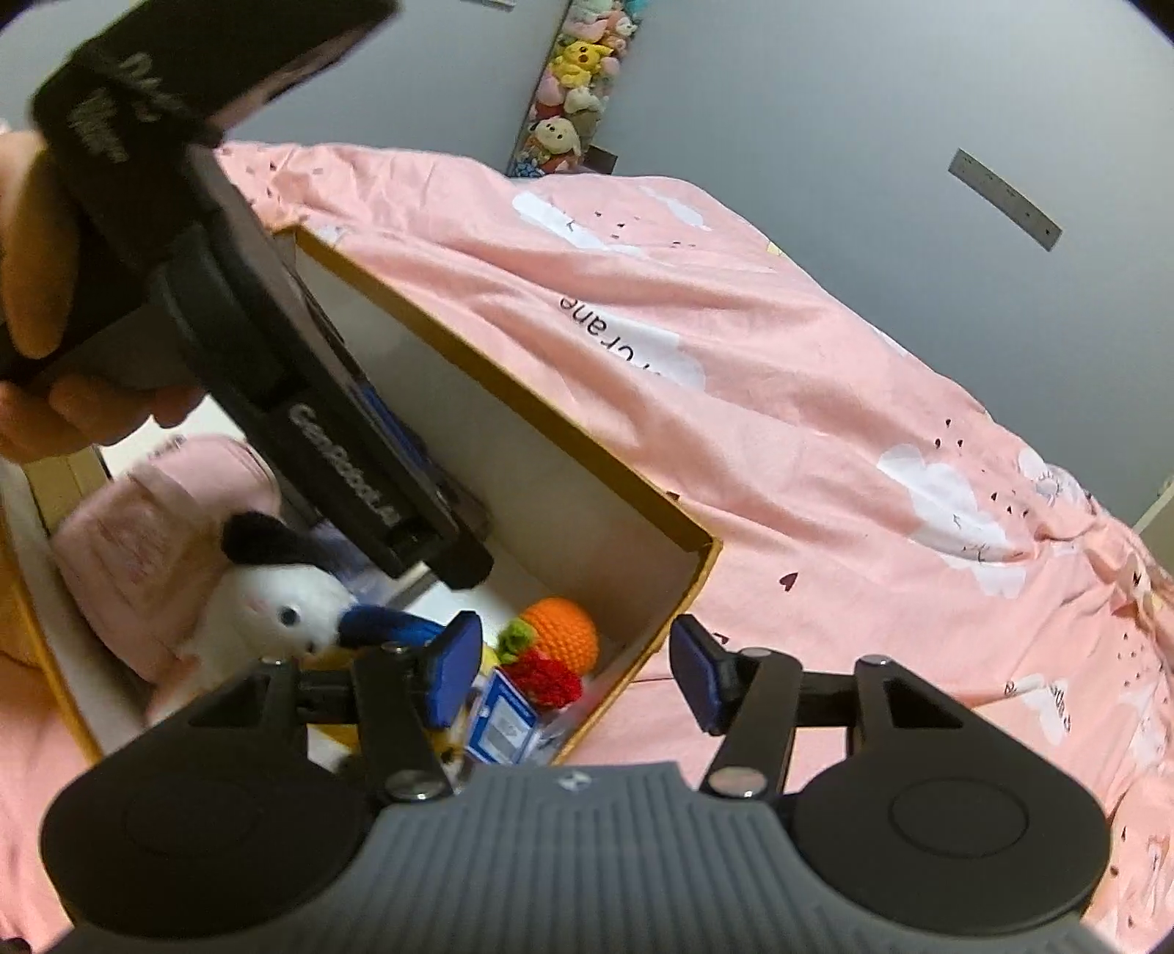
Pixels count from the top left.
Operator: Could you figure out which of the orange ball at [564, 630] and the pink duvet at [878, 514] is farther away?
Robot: the pink duvet
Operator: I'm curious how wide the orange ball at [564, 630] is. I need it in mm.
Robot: 39 mm
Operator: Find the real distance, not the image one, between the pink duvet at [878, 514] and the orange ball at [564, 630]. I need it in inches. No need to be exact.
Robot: 13 in
